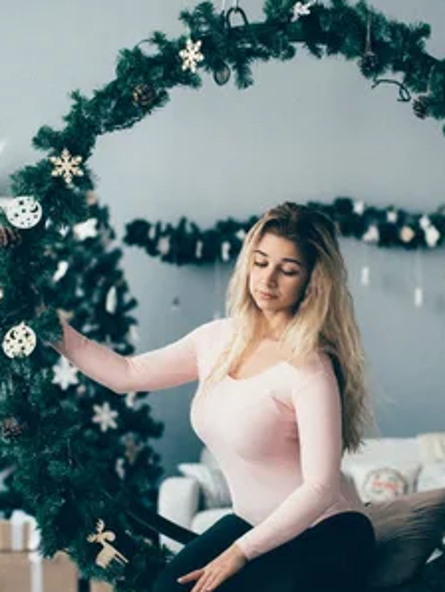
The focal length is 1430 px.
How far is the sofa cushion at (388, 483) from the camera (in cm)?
597.7
